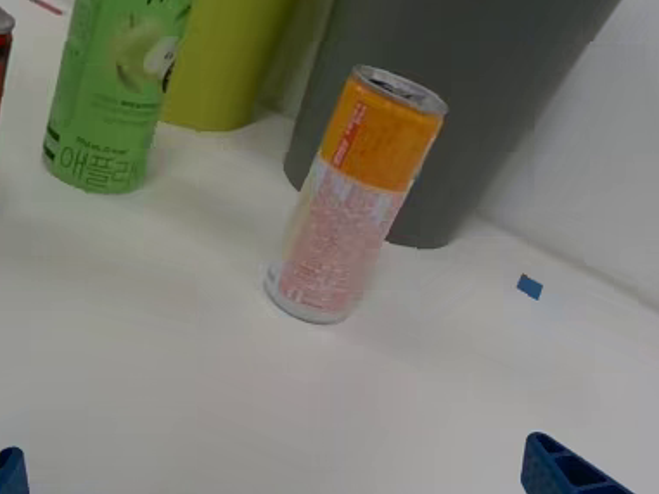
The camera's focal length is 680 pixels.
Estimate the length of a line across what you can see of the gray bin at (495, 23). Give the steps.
Actual span ≈ 16.0 cm
Edge pixels: (329, 23), (533, 117)
Apparent span = sqrt((533 - 329)^2 + (117 - 23)^2) = 225 px
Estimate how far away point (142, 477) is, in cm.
25.0
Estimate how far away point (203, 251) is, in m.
0.404
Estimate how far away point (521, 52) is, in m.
0.435
